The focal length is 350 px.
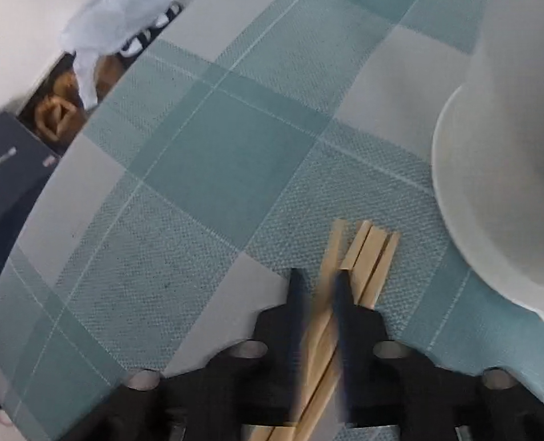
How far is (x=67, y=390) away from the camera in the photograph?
136 millimetres

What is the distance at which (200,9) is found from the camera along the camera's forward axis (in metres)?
0.18

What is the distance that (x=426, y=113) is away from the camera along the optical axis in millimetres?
140

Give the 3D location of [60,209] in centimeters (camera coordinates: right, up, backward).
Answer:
(-11.2, 0.3, -16.2)

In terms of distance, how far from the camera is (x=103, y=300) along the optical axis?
0.14 meters

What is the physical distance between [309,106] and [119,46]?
642 millimetres

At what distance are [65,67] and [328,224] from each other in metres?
0.87

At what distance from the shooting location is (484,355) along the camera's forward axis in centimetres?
11.0

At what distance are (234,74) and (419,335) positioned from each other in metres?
0.14

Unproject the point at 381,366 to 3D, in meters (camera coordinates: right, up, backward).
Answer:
(0.023, -0.033, -0.071)

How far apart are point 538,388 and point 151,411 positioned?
0.453 ft

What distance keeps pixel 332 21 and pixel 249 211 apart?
0.365 feet

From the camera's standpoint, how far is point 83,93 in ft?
2.04

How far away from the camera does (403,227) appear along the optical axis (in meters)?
0.13

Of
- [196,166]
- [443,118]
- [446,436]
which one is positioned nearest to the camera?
[446,436]

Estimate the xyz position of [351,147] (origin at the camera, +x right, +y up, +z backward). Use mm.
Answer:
(33, 31, -143)

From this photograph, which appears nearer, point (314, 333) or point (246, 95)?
point (314, 333)

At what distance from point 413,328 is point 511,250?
4.8cm

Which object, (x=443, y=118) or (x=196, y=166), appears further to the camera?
(x=196, y=166)

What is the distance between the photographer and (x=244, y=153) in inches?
5.95

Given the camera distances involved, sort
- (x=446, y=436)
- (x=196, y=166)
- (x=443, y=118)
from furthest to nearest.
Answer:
(x=196, y=166) → (x=443, y=118) → (x=446, y=436)

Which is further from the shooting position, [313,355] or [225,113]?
[225,113]

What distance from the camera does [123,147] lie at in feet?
0.54
